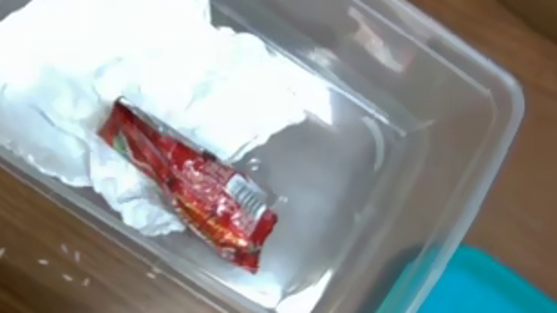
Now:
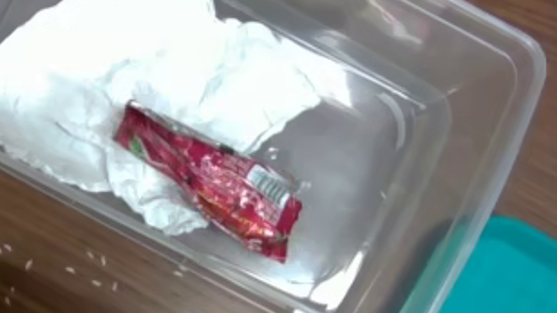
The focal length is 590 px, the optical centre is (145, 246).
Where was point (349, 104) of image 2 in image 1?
[331, 123]
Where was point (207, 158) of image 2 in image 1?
[189, 162]
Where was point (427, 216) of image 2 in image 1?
[397, 240]
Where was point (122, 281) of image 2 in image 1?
[93, 277]
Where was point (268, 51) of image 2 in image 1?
[259, 63]
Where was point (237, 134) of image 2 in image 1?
[221, 142]
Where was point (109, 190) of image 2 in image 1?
[89, 186]
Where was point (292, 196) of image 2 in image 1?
[268, 208]
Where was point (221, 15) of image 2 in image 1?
[216, 22]
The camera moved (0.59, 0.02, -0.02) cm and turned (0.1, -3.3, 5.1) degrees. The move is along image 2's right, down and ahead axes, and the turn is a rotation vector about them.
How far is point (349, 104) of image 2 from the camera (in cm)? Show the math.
Same point in image 1: (331, 123)
Lens distortion: small
With the camera's turn undone = (331, 123) rotated by (-0.1, 3.3, -5.1) degrees = (357, 104)
Disparity in x = 357 - 349 = 8 px, too small to triangulate
Depth by eye ≈ 40.6 cm
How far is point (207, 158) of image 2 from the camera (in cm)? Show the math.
Same point in image 1: (189, 162)
Lens distortion: small
With the camera's turn undone = (189, 162) rotated by (-0.1, 3.3, -5.1) degrees = (216, 157)
Disparity in x = 216 - 207 = 9 px, too small to triangulate
Depth by eye ≈ 37.7 cm
